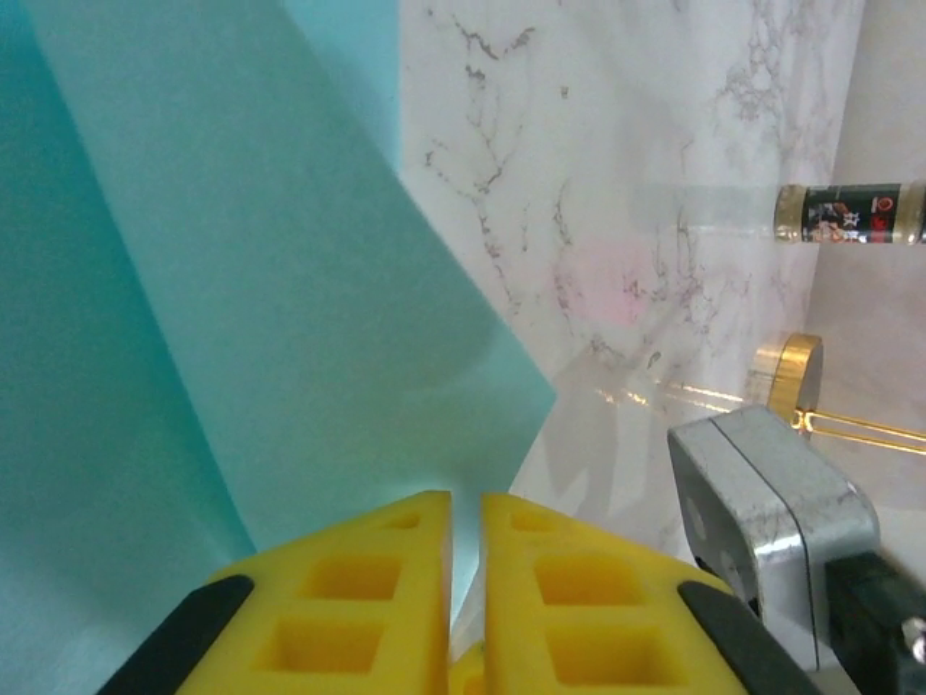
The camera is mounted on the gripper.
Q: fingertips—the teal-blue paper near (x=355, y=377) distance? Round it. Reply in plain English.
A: The distance from the fingertips to the teal-blue paper near (x=355, y=377) is 4 cm.
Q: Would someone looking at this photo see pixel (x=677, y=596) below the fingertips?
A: Yes.
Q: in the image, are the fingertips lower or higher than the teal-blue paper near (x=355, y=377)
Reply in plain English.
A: In the image, the fingertips appear lower than the teal-blue paper near (x=355, y=377).
